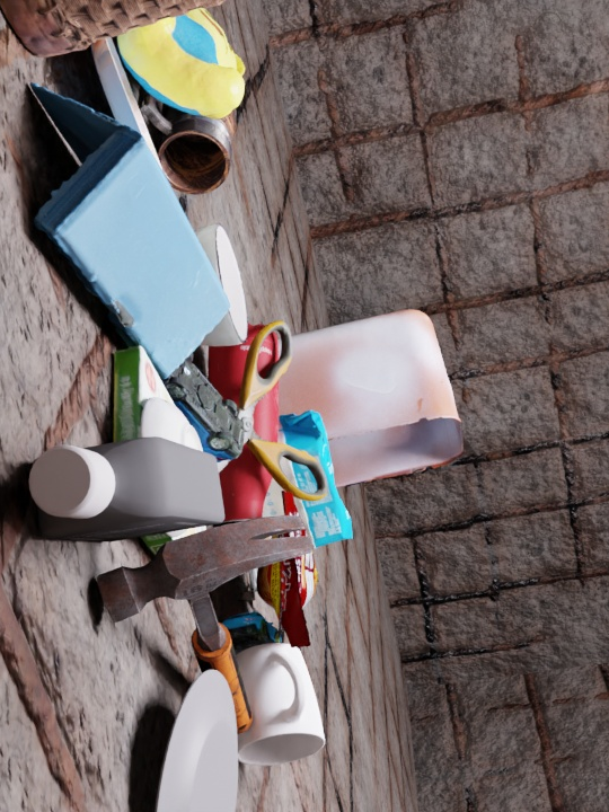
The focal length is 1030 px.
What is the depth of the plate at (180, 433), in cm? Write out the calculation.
Opposite edges: (158, 397), (192, 534)
Actual size ~ 10.3 cm
Apparent size = sqrt((192 - 158)**2 + (534 - 397)**2) = 141 px
Depth = focal length * actual size / apparent size = 1030 * 10.3 / 141 = 75.2 cm
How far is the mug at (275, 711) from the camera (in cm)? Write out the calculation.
Opposite edges: (279, 642), (279, 764)
Actual size ~ 11.0 cm
Apparent size = 764 - 642 = 122 px
Depth = focal length * actual size / apparent size = 1030 * 11.0 / 122 = 92.9 cm
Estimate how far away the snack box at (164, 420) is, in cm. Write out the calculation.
Opposite edges: (131, 348), (184, 537)
Actual size ~ 15.3 cm
Apparent size = sqrt((184 - 131)**2 + (537 - 348)**2) = 196 px
Depth = focal length * actual size / apparent size = 1030 * 15.3 / 196 = 80.4 cm
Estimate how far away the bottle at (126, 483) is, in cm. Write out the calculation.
Opposite edges: (32, 499), (220, 479)
Actual size ~ 10.9 cm
Apparent size = sqrt((220 - 32)**2 + (499 - 479)**2) = 189 px
Depth = focal length * actual size / apparent size = 1030 * 10.9 / 189 = 59.4 cm
